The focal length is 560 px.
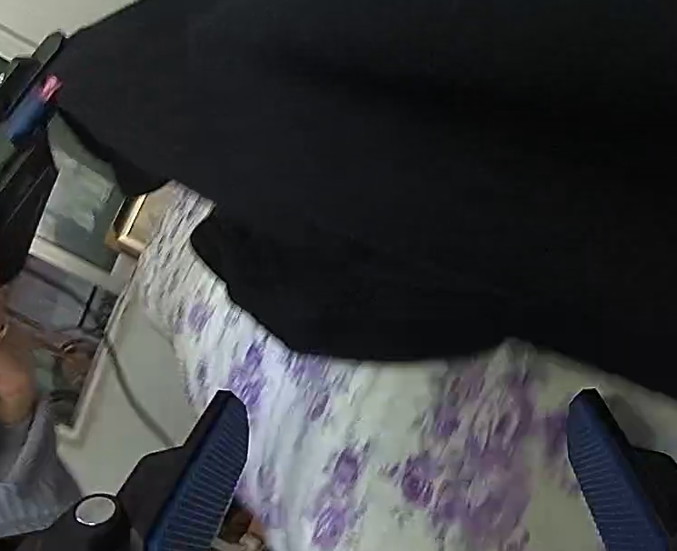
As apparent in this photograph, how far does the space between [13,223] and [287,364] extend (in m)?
0.20

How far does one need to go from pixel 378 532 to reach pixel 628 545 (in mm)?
128

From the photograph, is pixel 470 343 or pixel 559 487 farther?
pixel 470 343

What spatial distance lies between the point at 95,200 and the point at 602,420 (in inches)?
80.96

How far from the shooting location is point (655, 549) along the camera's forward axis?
6.5 centimetres

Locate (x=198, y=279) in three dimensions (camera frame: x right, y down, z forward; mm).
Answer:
(-160, 5, 627)

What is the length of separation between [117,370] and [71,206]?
2.017 feet

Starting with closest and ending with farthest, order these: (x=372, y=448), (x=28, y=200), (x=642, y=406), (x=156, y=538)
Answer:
(x=156, y=538), (x=642, y=406), (x=372, y=448), (x=28, y=200)

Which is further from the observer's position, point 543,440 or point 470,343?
point 470,343

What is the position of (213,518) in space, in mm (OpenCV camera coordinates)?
(-24, 45, 95)

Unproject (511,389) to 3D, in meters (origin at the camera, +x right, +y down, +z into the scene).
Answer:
(0.052, 0.035, 0.164)

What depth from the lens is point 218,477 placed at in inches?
3.98

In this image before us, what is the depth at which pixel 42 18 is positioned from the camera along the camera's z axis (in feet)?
5.26

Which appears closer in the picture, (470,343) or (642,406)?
(642,406)

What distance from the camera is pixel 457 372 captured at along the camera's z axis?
0.19 metres

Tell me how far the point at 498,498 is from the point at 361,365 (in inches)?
4.01

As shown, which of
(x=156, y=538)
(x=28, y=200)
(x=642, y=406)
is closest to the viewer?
(x=156, y=538)

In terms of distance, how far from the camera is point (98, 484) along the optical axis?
181.5 cm

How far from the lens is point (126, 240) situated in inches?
70.16

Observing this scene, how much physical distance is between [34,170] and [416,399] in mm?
257

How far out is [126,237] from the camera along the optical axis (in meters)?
1.78

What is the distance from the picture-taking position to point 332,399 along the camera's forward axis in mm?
257

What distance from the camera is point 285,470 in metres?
0.27
